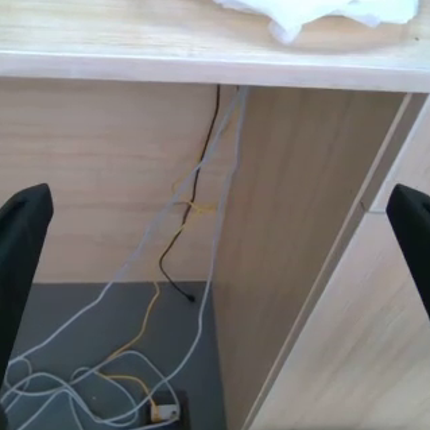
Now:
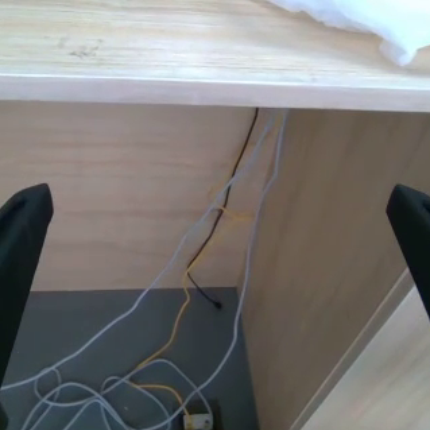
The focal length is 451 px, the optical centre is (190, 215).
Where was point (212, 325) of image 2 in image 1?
[183, 318]
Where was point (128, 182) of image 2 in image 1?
[96, 174]
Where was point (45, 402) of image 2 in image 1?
[14, 391]
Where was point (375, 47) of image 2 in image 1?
[264, 27]
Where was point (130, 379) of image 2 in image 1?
[99, 370]
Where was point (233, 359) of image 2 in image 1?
[200, 350]
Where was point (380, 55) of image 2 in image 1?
[268, 34]
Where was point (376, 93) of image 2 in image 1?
[248, 67]
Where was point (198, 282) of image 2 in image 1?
[171, 276]
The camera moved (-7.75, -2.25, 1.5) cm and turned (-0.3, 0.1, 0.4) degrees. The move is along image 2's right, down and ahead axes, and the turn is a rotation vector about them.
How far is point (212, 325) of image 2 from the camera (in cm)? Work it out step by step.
In image 1: (183, 318)
Lens distortion: small
Corrected for the turn = (183, 318) rotated by (0.3, -0.1, -0.4) degrees = (183, 316)
Parallax in x = 183 - 212 = -29 px
Pixels from centre = 183 - 190 = -7 px
Depth = (focal length * move right - pixels from centre * move ahead) / parallax = (451 * (-7.75) - (-7) * 1.5) / (-29) = (-3495.25 - (-10.5)) / (-29) = -3484.75 / (-29) = 120.2 cm
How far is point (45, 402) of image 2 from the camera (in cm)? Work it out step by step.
In image 1: (14, 391)
Lens distortion: small
Corrected for the turn = (14, 391) rotated by (0.3, -0.1, -0.4) degrees = (15, 390)
Parallax in x = 15 - 45 = -30 px
Pixels from centre = 15 - 190 = -175 px
Depth = (focal length * move right - pixels from centre * move ahead) / parallax = (451 * (-7.75) - (-175) * 1.5) / (-30) = (-3495.25 - (-262.5)) / (-30) = -3232.75 / (-30) = 107.8 cm
